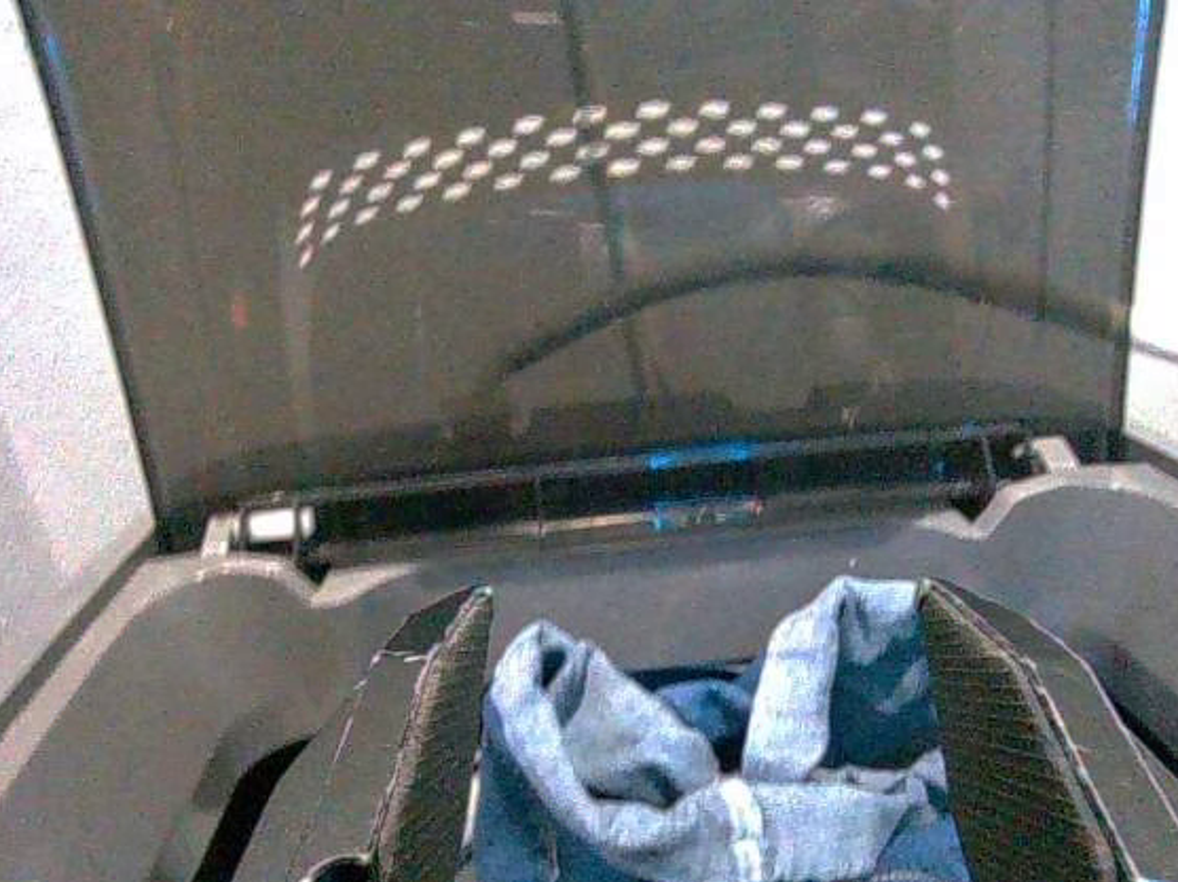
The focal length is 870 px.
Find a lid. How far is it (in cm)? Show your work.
Location: (394, 233)
Edges: (98, 262), (1130, 262)
Span in the image = 1130 - 98 = 1032 px
Actual span ≈ 42.8 cm
Depth = focal length × actual span / span in the image = 870 × 42.8 / 1032 = 36.1 cm
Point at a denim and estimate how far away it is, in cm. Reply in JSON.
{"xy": [709, 840], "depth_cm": 31.5}
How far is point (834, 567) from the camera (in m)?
0.379
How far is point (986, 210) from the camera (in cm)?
36.2
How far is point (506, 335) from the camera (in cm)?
37.4
